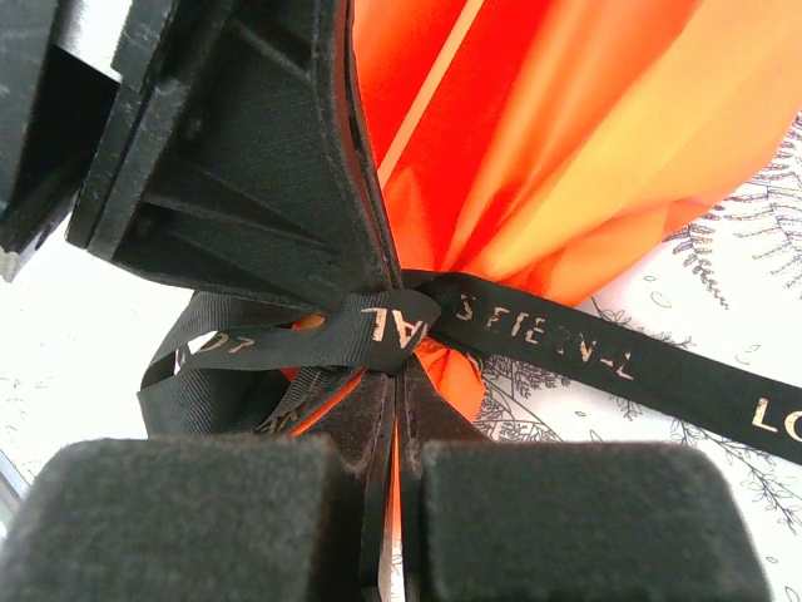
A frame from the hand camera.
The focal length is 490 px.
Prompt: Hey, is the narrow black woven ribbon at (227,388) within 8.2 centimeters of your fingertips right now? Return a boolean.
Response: true

